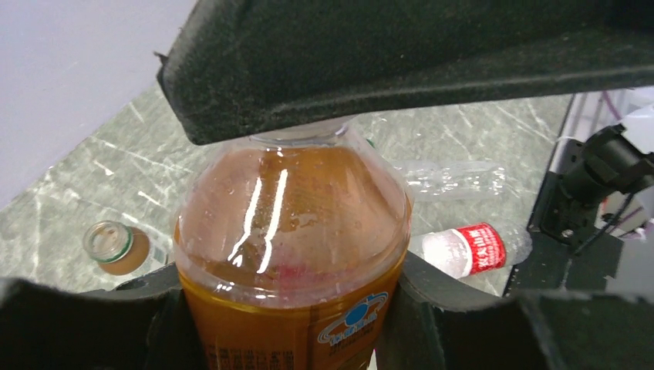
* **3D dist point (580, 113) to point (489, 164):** 23 centimeters.
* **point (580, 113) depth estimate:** 61 centimeters.
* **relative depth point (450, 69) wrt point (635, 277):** -41 centimeters.
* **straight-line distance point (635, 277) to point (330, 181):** 60 centimeters.
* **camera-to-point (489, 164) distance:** 55 centimeters.
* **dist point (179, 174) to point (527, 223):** 56 centimeters.
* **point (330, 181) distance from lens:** 7 centimeters.
